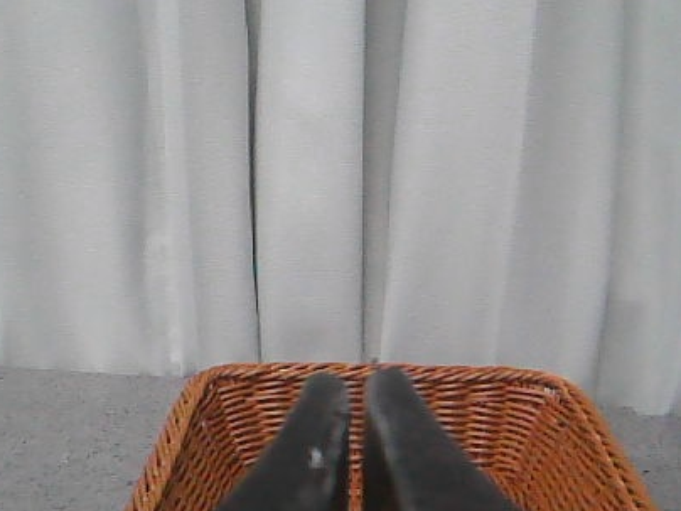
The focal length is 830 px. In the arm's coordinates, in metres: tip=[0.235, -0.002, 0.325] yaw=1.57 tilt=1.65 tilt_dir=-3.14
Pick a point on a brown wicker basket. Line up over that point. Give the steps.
Brown wicker basket: at (525, 424)
Going straight down, the gripper lands: below the image
Offset right in the image ≈ 0.130 m
Offset up in the image ≈ 0.365 m
Image right, in the arm's axes = (cos(yaw), sin(yaw)) = (cos(1.57), sin(1.57)) = (0.001, 1.000)
Image up, in the arm's axes = (-sin(yaw), cos(yaw)) = (-1.000, 0.001)
Move = offset right × image right + offset up × image up = 0.130 × (0.001, 1.000) + 0.365 × (-1.000, 0.001) = (-0.365, 0.130) m
Target = tip + move = (0.235, -0.002) + (-0.365, 0.130) = (-0.130, 0.128) m
Length of the move = √((-0.365)² + 0.130²) = 0.387 m
Lined up to begin with (within 0.02 m)? 0.387 ≥ 0.02, so no
